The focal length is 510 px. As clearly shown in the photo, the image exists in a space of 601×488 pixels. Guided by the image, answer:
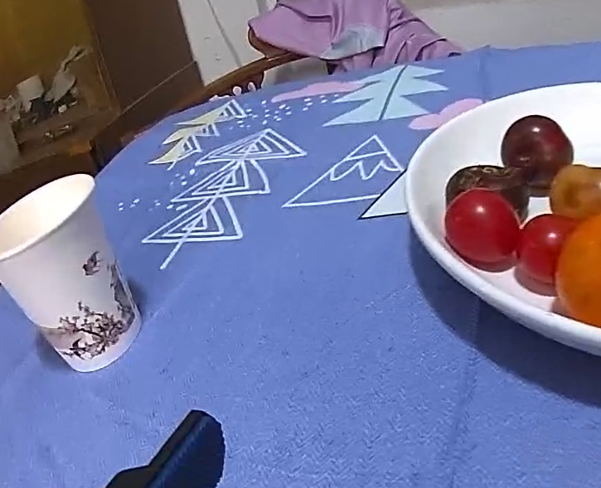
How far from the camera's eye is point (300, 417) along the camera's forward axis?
0.190 meters

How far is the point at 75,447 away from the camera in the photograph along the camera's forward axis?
0.211 metres

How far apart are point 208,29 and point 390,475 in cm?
142.1

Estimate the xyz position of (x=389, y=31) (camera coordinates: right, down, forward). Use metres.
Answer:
(0.163, -0.438, 0.976)

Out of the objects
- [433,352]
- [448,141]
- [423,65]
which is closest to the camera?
[433,352]

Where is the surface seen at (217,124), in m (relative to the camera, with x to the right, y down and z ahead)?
(-0.091, -0.124, 0.526)

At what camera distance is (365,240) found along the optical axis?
0.276 metres

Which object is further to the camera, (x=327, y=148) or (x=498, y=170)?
(x=327, y=148)

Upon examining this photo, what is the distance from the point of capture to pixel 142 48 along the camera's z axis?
117.0 cm

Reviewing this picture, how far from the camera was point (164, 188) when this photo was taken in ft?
1.405

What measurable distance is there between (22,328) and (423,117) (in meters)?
0.335

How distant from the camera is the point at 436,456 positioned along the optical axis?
0.157 m

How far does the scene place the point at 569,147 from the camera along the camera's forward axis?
24.0 centimetres

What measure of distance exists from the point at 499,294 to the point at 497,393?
1.57 inches

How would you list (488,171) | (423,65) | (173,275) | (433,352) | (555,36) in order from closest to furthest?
(433,352), (488,171), (173,275), (423,65), (555,36)

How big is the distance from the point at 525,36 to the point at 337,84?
934 mm

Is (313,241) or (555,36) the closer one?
(313,241)

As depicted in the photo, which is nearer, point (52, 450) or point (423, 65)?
point (52, 450)

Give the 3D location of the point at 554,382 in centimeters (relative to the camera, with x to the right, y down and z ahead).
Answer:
(9.1, 5.1, 16.4)

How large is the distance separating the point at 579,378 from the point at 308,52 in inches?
39.98

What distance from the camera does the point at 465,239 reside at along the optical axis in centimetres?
20.3

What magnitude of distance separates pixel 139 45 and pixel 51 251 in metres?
1.106

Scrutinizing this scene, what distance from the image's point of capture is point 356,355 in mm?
209
